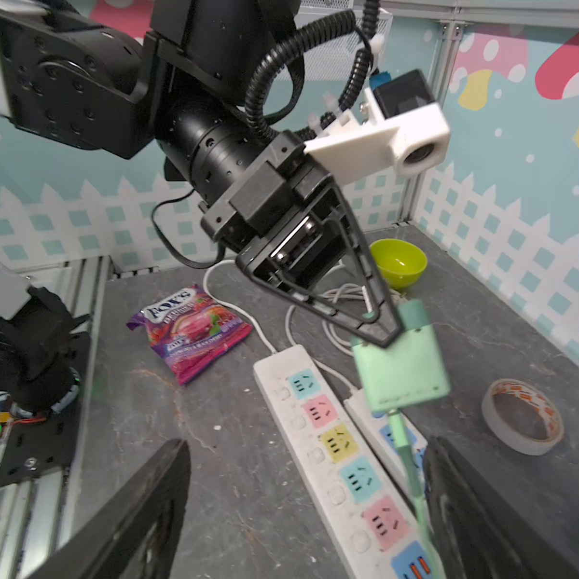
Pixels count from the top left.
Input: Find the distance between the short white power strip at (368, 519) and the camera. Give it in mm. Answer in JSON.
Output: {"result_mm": 323}
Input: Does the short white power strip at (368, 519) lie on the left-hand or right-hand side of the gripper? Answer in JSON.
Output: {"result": "right"}
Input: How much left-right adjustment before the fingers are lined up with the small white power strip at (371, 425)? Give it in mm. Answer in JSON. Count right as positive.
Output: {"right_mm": 76}
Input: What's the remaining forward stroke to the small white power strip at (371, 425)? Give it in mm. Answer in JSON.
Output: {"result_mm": 221}
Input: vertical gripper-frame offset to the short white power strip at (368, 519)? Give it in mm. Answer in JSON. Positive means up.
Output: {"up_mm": -256}
